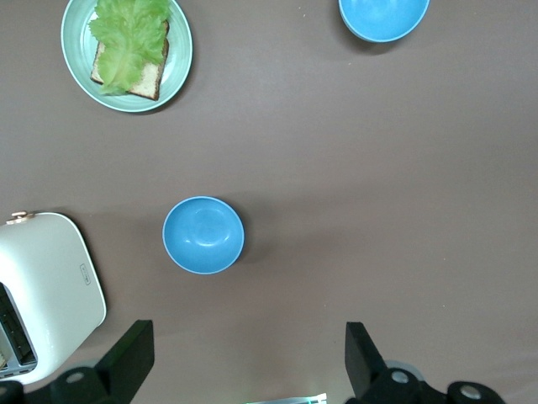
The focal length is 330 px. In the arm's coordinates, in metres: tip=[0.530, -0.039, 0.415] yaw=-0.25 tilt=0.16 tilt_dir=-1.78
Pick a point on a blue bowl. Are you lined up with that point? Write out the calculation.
Blue bowl: pixel (203, 229)
Where the gripper would land: (263, 182)
Offset right in the image: about -0.111 m
Offset up in the image: about -0.080 m
Image right, in the arm's axes = (cos(yaw), sin(yaw)) = (cos(-0.25), sin(-0.25)) = (0.969, -0.247)
Image up, in the arm's axes = (-sin(yaw), cos(yaw)) = (0.247, 0.969)
Move = offset right * image right + offset up * image up = -0.111 * (0.969, -0.247) + (-0.080) * (0.247, 0.969) = (-0.127, -0.050) m
New position = tip + move = (0.530, -0.039) + (-0.127, -0.050) = (0.403, -0.089) m
Length of the move = sqrt((-0.127)^2 + (-0.050)^2) = 0.136 m
Lined up (within 0.02 m)? 0.136 >= 0.02, so no
